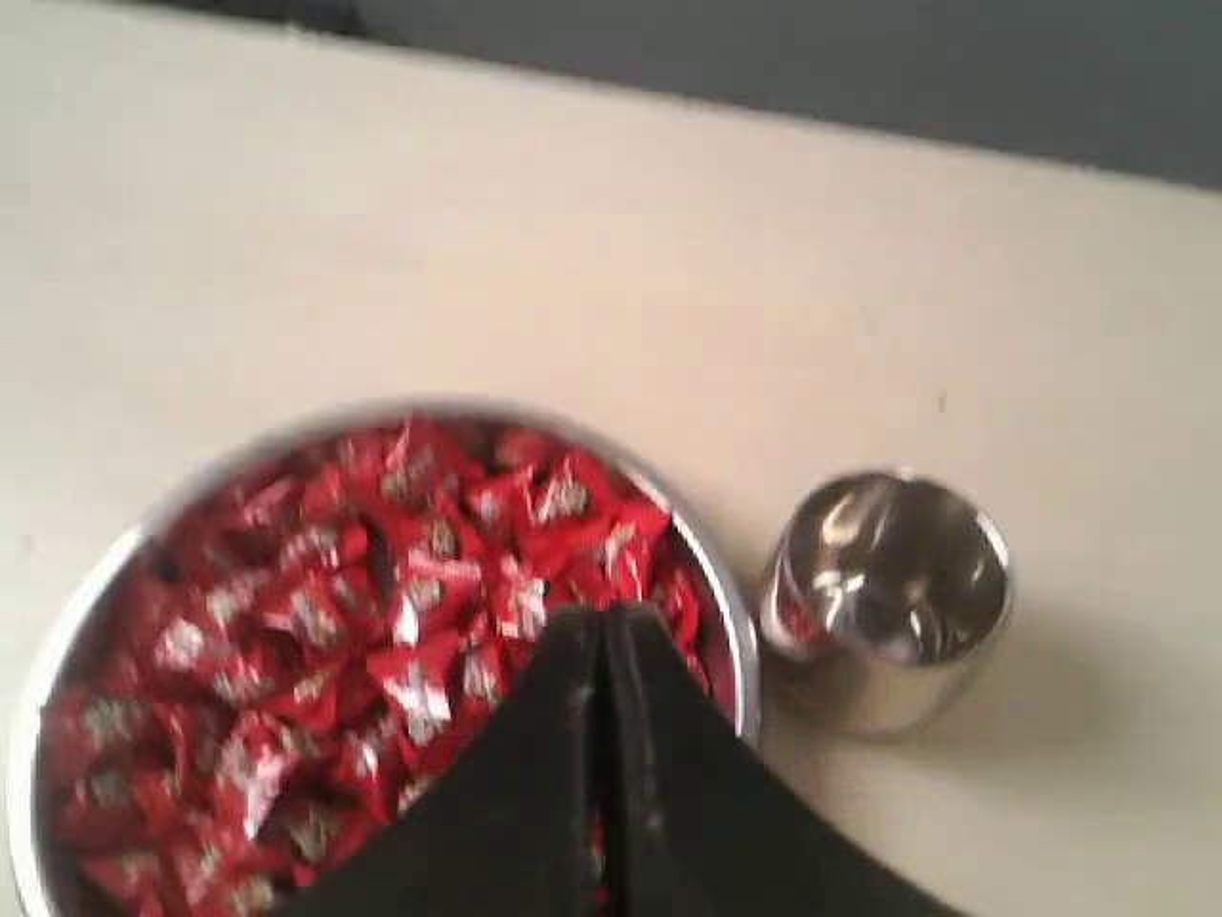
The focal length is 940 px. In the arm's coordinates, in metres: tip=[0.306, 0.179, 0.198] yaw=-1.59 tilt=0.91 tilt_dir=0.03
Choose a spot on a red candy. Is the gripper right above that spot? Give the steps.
Red candy: at (333, 621)
Where the gripper would land: (635, 875)
Offset right in the picture ~ -0.103 m
Offset up in the picture ~ 0.076 m
Picture right, in the arm's axes = (cos(yaw), sin(yaw)) = (cos(-1.59), sin(-1.59)) = (-0.019, -1.000)
Picture up, in the arm's axes = (-sin(yaw), cos(yaw)) = (1.000, -0.019)
Move = offset right * picture right + offset up * picture up = -0.103 * (-0.019, -1.000) + 0.076 * (1.000, -0.019) = (0.078, 0.102) m
Goal = tip + move = (0.306, 0.179) + (0.078, 0.102) = (0.384, 0.281) m
Length of the move = sqrt(0.078**2 + 0.102**2) = 0.128 m
Lined up (within 0.02 m)? 0.128 >= 0.02, so no
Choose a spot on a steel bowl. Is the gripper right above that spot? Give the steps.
Steel bowl: at (732, 635)
Where the gripper would land: (635, 875)
Offset right in the picture ~ 0.033 m
Offset up in the picture ~ 0.068 m
Picture right, in the arm's axes = (cos(yaw), sin(yaw)) = (cos(-1.59), sin(-1.59)) = (-0.019, -1.000)
Picture up, in the arm's axes = (-sin(yaw), cos(yaw)) = (1.000, -0.019)
Move = offset right * picture right + offset up * picture up = 0.033 * (-0.019, -1.000) + 0.068 * (1.000, -0.019) = (0.067, -0.034) m
Goal = tip + move = (0.306, 0.179) + (0.067, -0.034) = (0.373, 0.145) m
Length of the move = sqrt(0.067**2 + (-0.034)**2) = 0.075 m
Lined up (within 0.02 m)? 0.075 >= 0.02, so no
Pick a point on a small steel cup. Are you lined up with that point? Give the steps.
Small steel cup: at (884, 602)
Where the gripper would land: (635, 875)
Offset right in the picture ~ 0.087 m
Offset up in the picture ~ 0.083 m
Picture right, in the arm's axes = (cos(yaw), sin(yaw)) = (cos(-1.59), sin(-1.59)) = (-0.019, -1.000)
Picture up, in the arm's axes = (-sin(yaw), cos(yaw)) = (1.000, -0.019)
Move = offset right * picture right + offset up * picture up = 0.087 * (-0.019, -1.000) + 0.083 * (1.000, -0.019) = (0.081, -0.089) m
Goal = tip + move = (0.306, 0.179) + (0.081, -0.089) = (0.387, 0.090) m
Length of the move = sqrt(0.081**2 + (-0.089)**2) = 0.120 m
Lined up (within 0.02 m)? 0.120 >= 0.02, so no
